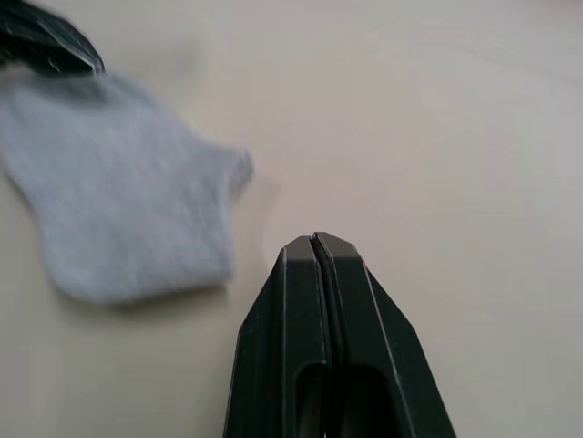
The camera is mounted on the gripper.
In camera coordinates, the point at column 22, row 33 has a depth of 19 centimeters.
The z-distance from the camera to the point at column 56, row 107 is 20 centimeters.
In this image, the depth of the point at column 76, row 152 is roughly 18 centimeters.
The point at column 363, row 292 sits 7 centimeters from the camera.
